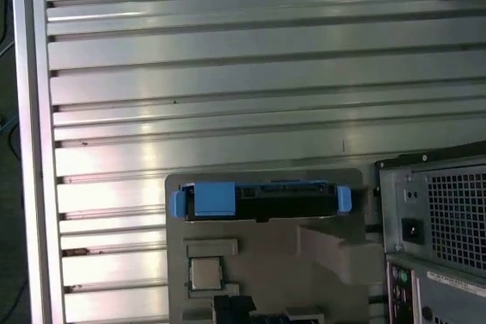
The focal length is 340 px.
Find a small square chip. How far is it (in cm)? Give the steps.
Location: (204, 272)
Edges: (190, 274), (222, 274)
Size in the image = 222 - 190 = 32 px
Actual size: about 3.3 cm
Distance = focal length * actual size / size in the image = 340 * 3.3 / 32 = 35.1 cm
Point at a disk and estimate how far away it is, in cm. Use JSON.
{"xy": [262, 200], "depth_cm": 22.4}
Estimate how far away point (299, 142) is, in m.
0.384
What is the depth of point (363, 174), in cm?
38.4
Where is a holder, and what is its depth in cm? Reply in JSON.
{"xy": [331, 254], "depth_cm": 26.4}
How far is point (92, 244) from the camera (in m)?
0.375
